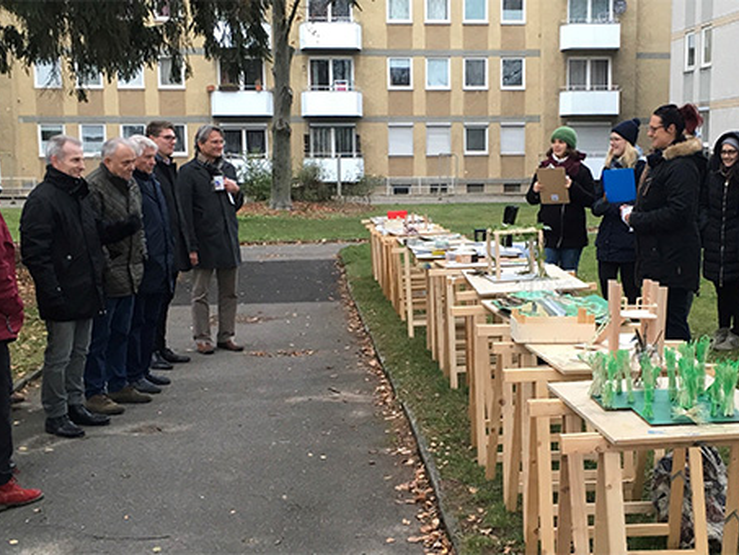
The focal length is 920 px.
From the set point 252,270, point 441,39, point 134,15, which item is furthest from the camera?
point 441,39

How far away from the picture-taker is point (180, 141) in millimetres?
42137

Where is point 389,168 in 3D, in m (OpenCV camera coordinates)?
(0.91, -4.96, 42.35)

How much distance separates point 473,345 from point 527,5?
3858cm

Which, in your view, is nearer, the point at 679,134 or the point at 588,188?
the point at 679,134

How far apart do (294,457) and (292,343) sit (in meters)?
3.78

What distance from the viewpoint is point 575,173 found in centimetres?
850

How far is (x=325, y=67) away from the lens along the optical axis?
1663 inches

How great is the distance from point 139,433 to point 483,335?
260 cm

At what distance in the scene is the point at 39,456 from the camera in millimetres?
5803

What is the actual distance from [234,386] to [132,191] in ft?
5.87

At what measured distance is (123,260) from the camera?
6737 millimetres

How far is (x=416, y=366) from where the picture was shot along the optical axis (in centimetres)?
792

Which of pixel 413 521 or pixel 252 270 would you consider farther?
pixel 252 270

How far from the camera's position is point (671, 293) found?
637 centimetres

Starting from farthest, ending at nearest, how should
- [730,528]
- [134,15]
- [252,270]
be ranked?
[252,270], [134,15], [730,528]

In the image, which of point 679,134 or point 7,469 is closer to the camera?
point 7,469

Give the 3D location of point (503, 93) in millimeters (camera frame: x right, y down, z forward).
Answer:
(6109, -8387, 41828)

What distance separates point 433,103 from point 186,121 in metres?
11.0

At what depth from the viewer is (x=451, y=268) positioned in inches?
298

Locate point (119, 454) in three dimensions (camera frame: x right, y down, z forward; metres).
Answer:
(-1.52, 1.08, 5.82)

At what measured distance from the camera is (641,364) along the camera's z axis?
3.44 m

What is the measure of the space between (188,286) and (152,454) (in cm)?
806
